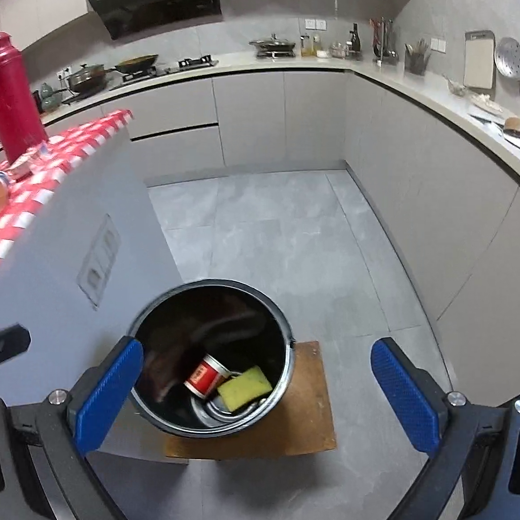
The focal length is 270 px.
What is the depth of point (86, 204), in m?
0.43
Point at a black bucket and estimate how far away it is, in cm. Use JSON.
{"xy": [289, 345], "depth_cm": 33.7}
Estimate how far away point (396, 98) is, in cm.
94.6
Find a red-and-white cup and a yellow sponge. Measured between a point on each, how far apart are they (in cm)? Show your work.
Red-and-white cup: at (204, 375), depth ≈ 49.6 cm
Yellow sponge: at (244, 388), depth ≈ 50.9 cm
Gap across the image ≈ 8.5 cm
Depth gap = 50.9 - 49.6 = 1.3 cm
Total distance = √(gap across the image² + depth gap²) = √(8.5² + 1.3²) = 8.6 cm
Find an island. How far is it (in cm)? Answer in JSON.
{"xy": [75, 265], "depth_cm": 39.3}
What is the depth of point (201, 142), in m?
1.70
